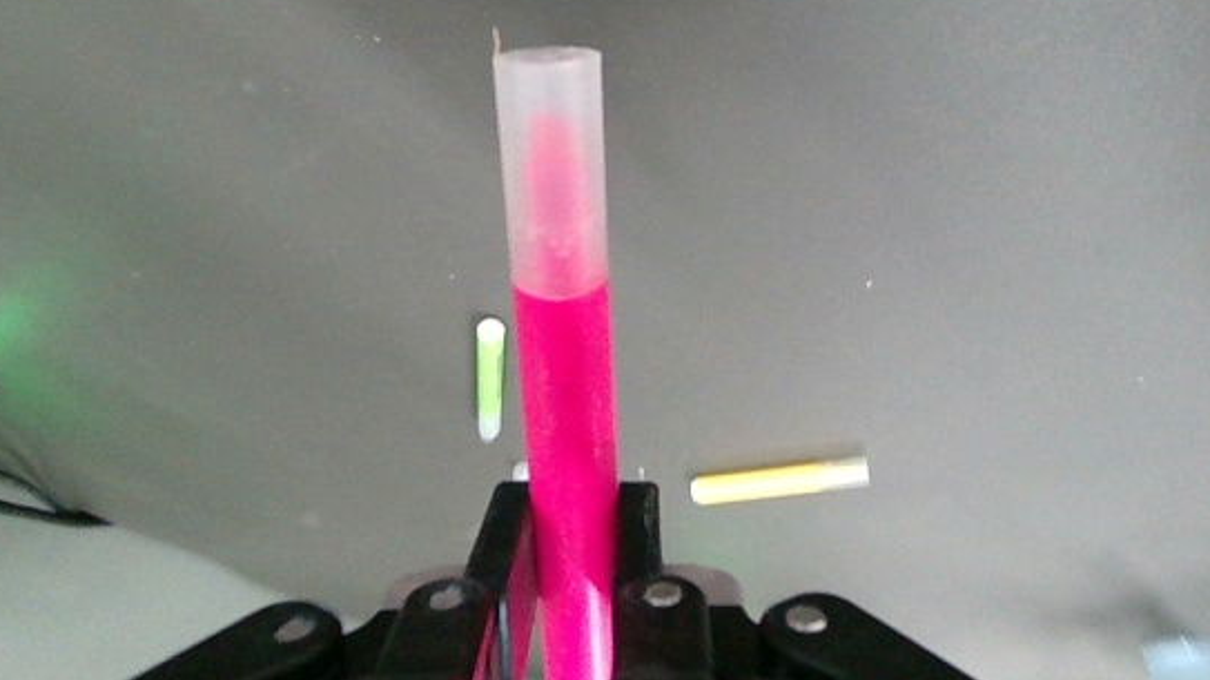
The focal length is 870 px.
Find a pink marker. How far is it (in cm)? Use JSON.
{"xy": [549, 88], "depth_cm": 12.4}
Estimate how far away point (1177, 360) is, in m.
0.486
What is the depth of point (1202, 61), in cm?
33.3
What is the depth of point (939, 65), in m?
0.345
